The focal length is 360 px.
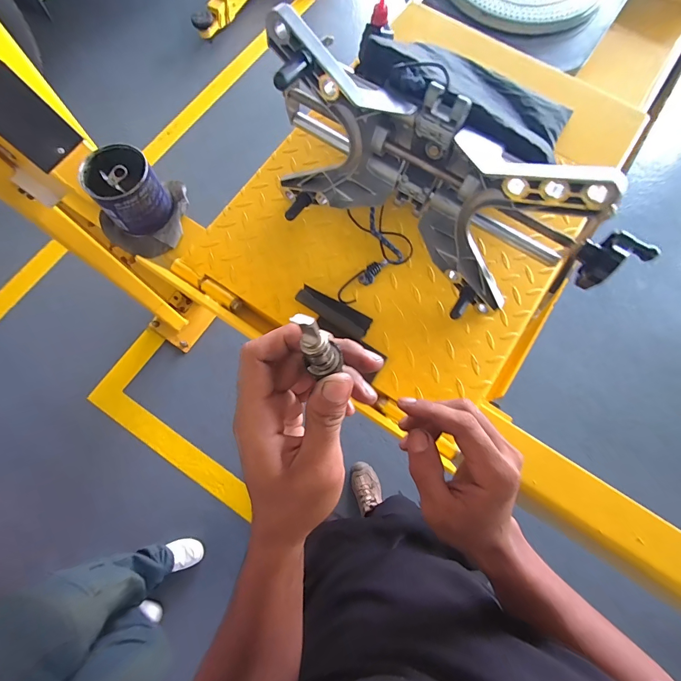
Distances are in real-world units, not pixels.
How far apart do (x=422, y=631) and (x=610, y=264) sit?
425mm

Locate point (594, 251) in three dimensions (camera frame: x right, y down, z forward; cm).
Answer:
(29.5, -10.3, 42.9)

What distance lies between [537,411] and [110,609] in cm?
171.6

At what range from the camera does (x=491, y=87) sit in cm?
63.4

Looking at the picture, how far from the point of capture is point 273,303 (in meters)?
0.54

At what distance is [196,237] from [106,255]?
542mm

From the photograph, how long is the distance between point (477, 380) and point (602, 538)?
0.916ft

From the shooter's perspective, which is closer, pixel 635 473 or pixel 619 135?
pixel 619 135

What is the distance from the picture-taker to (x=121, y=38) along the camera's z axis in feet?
5.88

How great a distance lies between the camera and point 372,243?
0.56m

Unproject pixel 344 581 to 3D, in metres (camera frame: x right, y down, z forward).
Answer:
(0.005, 0.284, 0.410)

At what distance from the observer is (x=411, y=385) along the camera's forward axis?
50.5cm

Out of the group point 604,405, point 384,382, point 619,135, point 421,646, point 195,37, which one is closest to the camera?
point 421,646

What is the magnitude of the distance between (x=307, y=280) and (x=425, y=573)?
41.2 centimetres

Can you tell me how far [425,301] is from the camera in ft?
1.78

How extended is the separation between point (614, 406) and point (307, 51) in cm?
185.5

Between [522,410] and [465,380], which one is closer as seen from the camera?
[465,380]

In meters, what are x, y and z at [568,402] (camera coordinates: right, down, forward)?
(1.029, 0.283, 1.631)

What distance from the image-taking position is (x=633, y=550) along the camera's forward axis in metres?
0.49

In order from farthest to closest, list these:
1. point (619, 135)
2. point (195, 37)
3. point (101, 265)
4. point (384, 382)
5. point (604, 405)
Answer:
point (195, 37)
point (604, 405)
point (101, 265)
point (619, 135)
point (384, 382)

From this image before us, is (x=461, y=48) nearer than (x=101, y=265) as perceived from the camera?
Yes

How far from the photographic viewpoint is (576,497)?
19.99 inches

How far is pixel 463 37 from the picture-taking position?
0.70m
